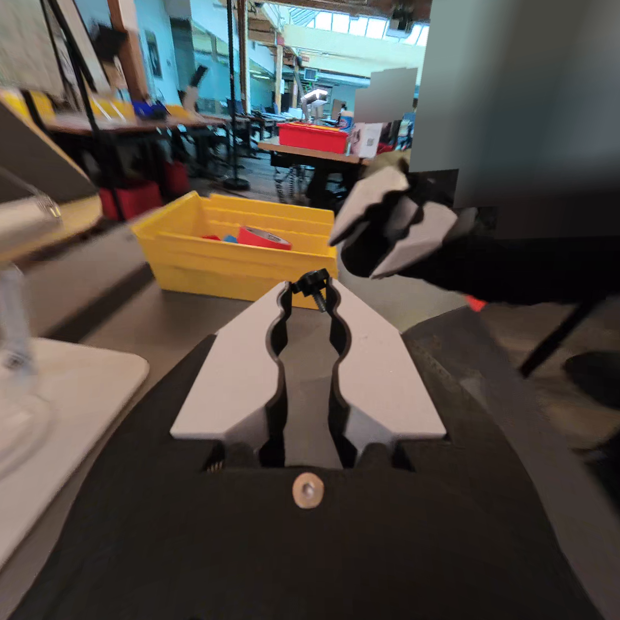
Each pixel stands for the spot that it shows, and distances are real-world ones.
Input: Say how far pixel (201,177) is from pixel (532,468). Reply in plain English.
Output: Roughly 178.6 in.
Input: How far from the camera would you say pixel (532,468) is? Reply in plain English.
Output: Looks like 10.0 in.
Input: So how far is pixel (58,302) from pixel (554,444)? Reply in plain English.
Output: Estimated: 25.3 in.
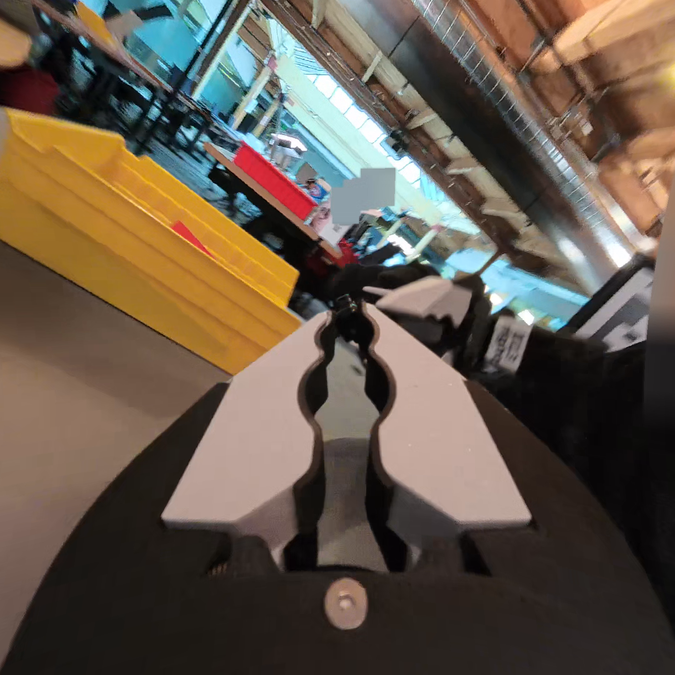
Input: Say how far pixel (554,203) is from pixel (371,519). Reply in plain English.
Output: Roughly 196.4 in.
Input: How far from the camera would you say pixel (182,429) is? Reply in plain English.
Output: Looks like 3.2 in.
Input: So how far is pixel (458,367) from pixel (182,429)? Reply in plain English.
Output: Estimated: 9.0 in.
